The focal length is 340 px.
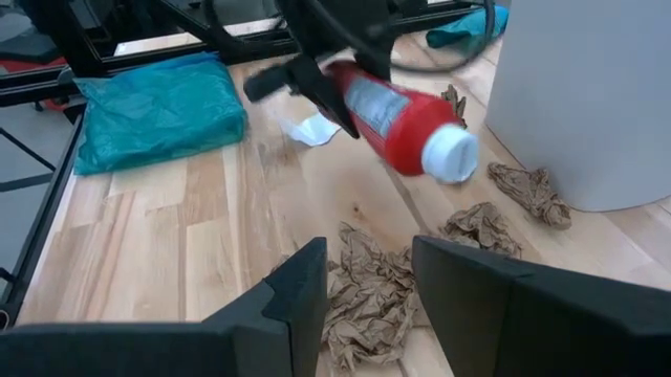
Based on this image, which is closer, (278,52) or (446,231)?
(446,231)

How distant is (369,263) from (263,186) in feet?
0.517

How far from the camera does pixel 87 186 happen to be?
0.394 metres

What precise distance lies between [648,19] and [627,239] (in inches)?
7.51

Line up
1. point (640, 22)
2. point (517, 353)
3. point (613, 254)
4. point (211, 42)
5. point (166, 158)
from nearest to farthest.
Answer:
point (517, 353) < point (640, 22) < point (613, 254) < point (166, 158) < point (211, 42)

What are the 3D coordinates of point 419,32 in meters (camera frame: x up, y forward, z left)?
(0.300, 0.642, -0.157)

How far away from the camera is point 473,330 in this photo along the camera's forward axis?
69 mm

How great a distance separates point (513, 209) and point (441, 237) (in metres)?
0.088

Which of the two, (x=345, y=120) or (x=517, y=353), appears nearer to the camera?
(x=517, y=353)

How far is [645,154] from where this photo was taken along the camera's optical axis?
27.7 centimetres

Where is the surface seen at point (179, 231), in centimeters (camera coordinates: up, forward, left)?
(-4.1, 34.2, 15.9)

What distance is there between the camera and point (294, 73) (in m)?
0.285

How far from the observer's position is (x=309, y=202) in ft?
1.183

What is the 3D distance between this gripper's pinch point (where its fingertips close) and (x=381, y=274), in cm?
18.1

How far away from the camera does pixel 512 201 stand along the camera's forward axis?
1.141ft

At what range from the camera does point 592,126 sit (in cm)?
28.3

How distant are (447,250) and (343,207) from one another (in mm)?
270

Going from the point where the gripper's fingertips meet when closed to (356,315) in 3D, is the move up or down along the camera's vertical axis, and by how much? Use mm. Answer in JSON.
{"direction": "down", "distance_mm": 73}

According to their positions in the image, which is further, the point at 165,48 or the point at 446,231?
the point at 165,48

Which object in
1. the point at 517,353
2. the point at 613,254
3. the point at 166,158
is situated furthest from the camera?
the point at 166,158

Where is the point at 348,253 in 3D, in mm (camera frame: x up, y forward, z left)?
(-54, 291, -10)

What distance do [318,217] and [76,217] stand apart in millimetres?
262

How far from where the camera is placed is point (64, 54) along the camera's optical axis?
506 mm

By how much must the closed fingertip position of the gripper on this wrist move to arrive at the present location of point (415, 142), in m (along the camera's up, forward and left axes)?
(0.049, 0.107, -0.039)

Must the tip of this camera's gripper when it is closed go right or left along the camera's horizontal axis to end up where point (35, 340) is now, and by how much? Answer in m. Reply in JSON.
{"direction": "left", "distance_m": 0.042}

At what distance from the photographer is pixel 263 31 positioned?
63.6 cm

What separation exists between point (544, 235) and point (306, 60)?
0.889ft
